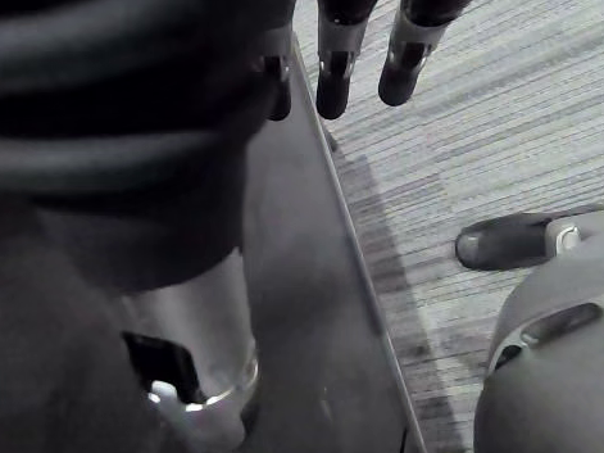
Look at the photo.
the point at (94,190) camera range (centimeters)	4.7
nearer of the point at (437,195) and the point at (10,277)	point at (10,277)
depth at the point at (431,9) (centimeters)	9.2
